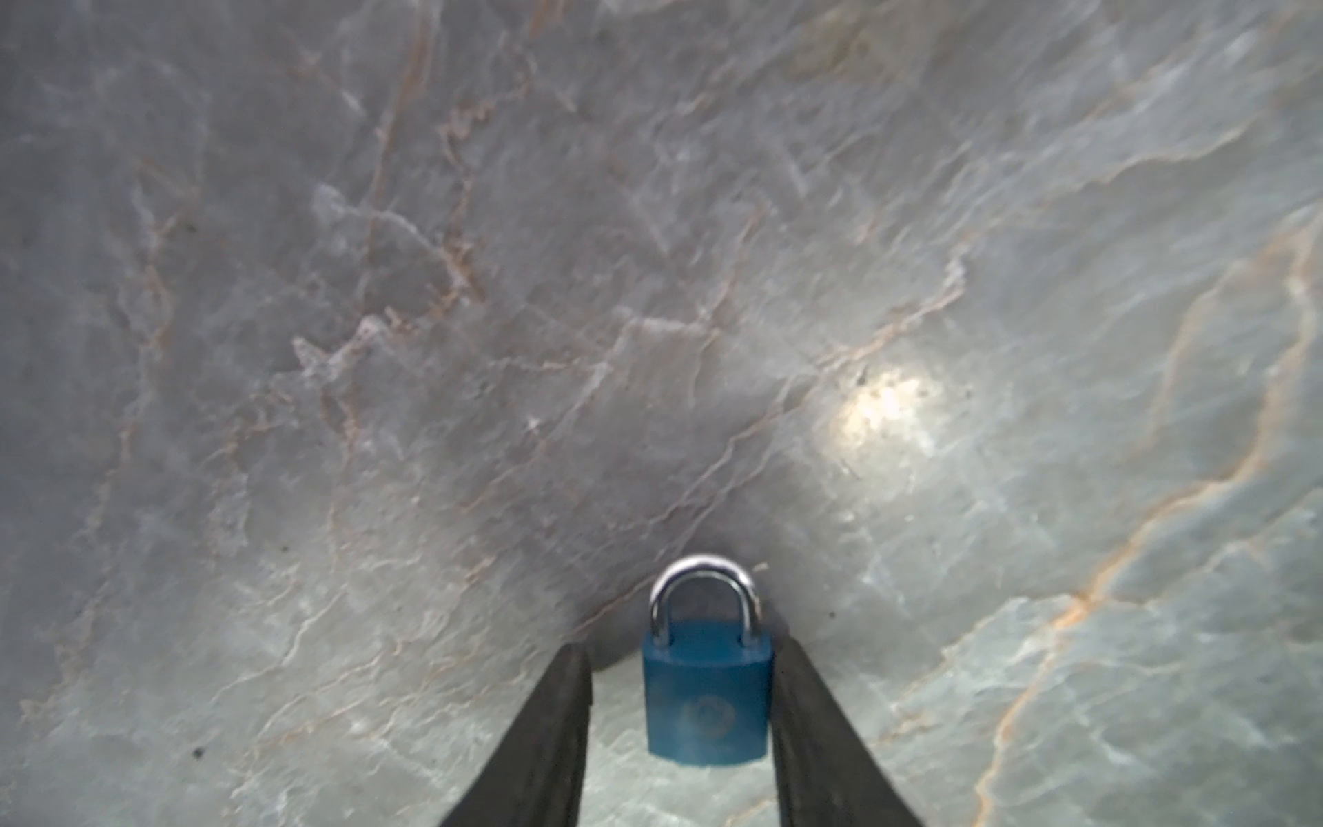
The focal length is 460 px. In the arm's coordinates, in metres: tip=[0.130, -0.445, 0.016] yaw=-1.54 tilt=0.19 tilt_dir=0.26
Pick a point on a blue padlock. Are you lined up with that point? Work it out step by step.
Blue padlock: at (705, 659)
Where the gripper would land: (666, 676)
Offset right in the picture: about 0.007 m
Offset up in the picture: about 0.008 m
Picture right, in the arm's axes = (cos(yaw), sin(yaw)) = (cos(-1.54), sin(-1.54)) = (0.031, -1.000)
Picture up, in the arm's axes = (-sin(yaw), cos(yaw)) = (1.000, 0.031)
Move = offset right * picture right + offset up * picture up = 0.007 * (0.031, -1.000) + 0.008 * (1.000, 0.031) = (0.008, -0.007) m
Goal = tip + move = (0.130, -0.445) + (0.008, -0.007) = (0.138, -0.452) m
Length of the move = sqrt(0.008^2 + (-0.007)^2) = 0.011 m
Lined up (within 0.02 m)? 0.011 < 0.02, so yes
